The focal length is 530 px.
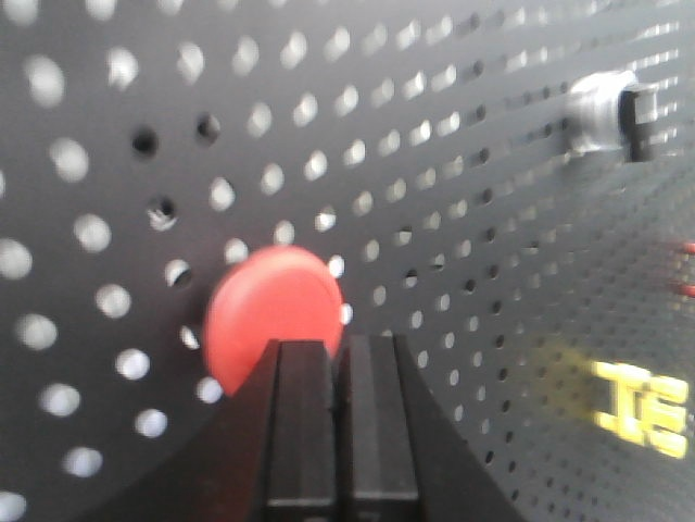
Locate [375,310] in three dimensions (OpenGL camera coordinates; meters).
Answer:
(0.014, -0.025, -0.183)

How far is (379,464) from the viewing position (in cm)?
7.6

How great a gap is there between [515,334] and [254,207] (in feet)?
0.50

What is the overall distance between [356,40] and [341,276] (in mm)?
73

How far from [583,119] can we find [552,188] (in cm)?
3.4

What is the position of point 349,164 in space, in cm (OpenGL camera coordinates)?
(0.5, 2.3, -16.7)

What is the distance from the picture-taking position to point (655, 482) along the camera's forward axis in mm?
404

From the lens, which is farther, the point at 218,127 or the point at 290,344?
the point at 218,127

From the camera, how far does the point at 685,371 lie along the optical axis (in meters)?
0.43

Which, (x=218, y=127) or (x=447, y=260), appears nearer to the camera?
(x=218, y=127)

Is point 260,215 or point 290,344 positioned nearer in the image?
point 290,344

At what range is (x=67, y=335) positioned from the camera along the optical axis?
0.12 meters

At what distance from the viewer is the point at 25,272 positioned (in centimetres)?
11.5

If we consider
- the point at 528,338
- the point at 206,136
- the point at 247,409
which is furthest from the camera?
the point at 528,338

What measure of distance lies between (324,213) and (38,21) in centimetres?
8.7

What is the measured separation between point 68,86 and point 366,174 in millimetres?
88

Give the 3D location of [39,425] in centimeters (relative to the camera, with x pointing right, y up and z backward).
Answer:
(-6.5, -4.2, -11.9)

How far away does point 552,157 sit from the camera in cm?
24.7

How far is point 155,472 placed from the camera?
6.8 centimetres

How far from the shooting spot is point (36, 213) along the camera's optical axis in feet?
0.38

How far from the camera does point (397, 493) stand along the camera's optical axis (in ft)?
0.23

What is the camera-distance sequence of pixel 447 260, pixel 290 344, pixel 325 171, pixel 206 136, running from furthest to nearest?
pixel 447 260, pixel 325 171, pixel 206 136, pixel 290 344

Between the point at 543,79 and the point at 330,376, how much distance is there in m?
0.19
